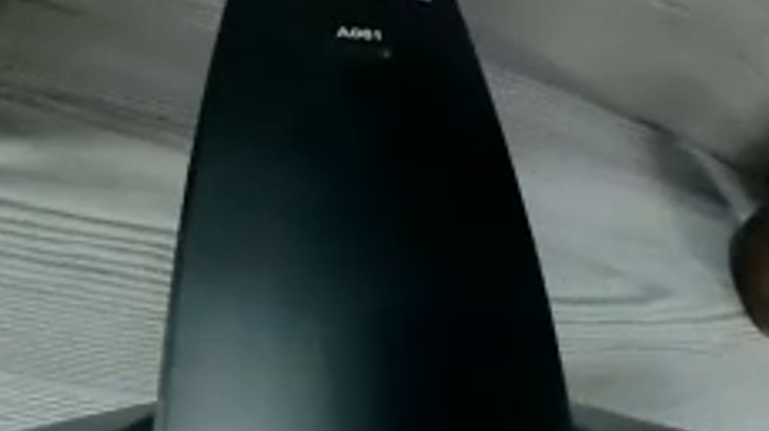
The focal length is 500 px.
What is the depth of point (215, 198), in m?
0.103
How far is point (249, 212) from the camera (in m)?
0.101
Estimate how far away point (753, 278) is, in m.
0.263
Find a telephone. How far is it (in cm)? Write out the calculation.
Pixel: (366, 265)
Opposite edges: (175, 265), (539, 265)
Size in pixels = 539 − 175 = 364 px
True size ≈ 7.4 cm
Distance from the camera = focal length × true size / size in pixels = 500 × 7.4 / 364 = 10.2 cm
